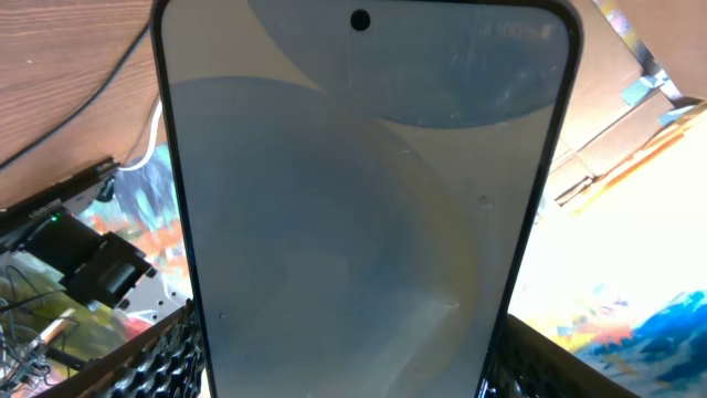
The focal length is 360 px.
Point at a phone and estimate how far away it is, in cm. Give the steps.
Position in the image: (365, 112)
Endpoints: (178, 199), (538, 199)
Size in the image = 538 - 178 = 360 px
Actual size ≈ 7.4 cm
Depth = focal length · actual size / size in the image = 360 · 7.4 / 360 = 7.4 cm
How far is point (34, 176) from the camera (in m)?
0.419
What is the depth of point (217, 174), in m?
0.074
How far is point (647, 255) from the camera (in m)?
0.989
